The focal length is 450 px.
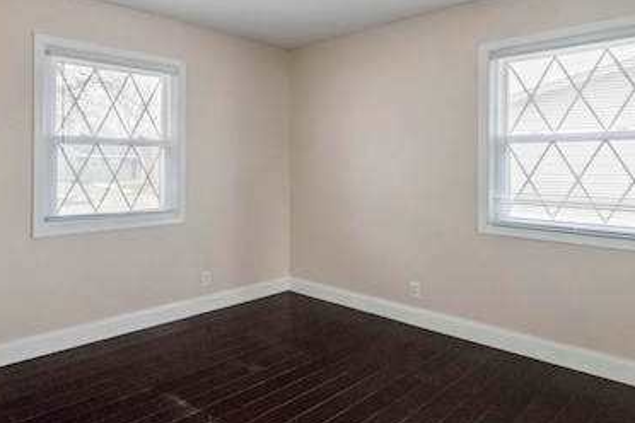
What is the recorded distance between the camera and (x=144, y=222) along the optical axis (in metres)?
3.53

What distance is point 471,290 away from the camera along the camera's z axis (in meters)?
3.70

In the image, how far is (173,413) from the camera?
2409 mm

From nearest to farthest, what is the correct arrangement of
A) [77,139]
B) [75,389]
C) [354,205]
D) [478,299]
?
1. [75,389]
2. [77,139]
3. [478,299]
4. [354,205]

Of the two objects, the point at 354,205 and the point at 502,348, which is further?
the point at 354,205

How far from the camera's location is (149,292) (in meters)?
3.63

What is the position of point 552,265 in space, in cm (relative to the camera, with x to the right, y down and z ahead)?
(155, 34, 335)

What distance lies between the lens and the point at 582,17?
3069mm

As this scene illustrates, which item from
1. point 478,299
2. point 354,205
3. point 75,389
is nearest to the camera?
point 75,389

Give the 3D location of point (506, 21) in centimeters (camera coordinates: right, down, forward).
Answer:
(133, -140, 335)

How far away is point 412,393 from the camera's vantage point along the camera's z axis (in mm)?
2837

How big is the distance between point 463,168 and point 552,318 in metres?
1.18

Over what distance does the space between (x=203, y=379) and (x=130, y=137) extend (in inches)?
76.1

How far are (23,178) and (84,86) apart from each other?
2.74 feet

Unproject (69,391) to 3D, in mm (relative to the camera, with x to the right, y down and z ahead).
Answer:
(-1467, 1047, 2551)

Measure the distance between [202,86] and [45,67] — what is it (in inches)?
53.3

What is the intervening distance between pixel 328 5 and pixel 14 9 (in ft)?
7.45

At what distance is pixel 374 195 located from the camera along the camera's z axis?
417cm

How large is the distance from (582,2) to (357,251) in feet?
8.30

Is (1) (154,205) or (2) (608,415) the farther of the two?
(1) (154,205)

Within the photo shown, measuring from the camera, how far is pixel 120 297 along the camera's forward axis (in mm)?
3433

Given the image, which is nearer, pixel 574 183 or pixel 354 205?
pixel 574 183

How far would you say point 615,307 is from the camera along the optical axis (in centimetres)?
314
